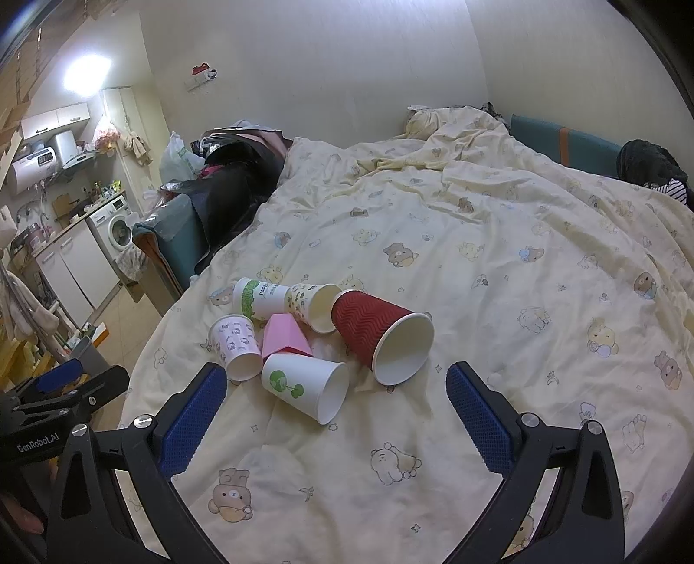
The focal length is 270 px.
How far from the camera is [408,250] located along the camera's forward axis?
0.48 meters

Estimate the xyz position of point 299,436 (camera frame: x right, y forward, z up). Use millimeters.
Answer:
(-41, 262, -164)

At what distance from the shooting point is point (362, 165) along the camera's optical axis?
1057 mm

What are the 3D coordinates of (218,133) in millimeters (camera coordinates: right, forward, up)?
(-606, 1112, 799)

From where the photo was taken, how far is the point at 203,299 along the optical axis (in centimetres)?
44.5

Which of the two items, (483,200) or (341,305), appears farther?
(483,200)

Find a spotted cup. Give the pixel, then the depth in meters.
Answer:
(312, 304), 0.350 meters

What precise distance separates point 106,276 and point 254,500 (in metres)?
2.77

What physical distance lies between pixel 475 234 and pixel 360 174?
0.69m

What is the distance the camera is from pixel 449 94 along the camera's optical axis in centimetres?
117.9

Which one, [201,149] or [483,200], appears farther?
[201,149]

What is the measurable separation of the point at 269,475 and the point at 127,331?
1.80 m

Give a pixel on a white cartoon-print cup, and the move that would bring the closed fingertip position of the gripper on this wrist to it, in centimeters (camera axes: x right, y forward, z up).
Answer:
(234,347), offset (-12.8, 18.4, -3.7)

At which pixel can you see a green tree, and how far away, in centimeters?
(306, 388), 24.8 centimeters

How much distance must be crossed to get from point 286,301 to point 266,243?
0.742ft

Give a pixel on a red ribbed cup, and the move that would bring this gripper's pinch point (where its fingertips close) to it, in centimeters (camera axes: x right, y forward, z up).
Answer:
(378, 332), offset (4.0, 13.3, -0.7)

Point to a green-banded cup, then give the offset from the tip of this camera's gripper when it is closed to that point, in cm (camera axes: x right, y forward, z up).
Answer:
(258, 300), offset (-11.6, 25.6, 2.0)

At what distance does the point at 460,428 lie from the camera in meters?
0.23

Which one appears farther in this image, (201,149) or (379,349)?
(201,149)

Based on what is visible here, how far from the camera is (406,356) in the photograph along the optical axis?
11.50 inches

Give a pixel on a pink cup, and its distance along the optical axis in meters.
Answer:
(284,336), 0.316 meters

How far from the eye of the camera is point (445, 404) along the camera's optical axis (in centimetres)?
25.3

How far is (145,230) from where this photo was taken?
448 millimetres
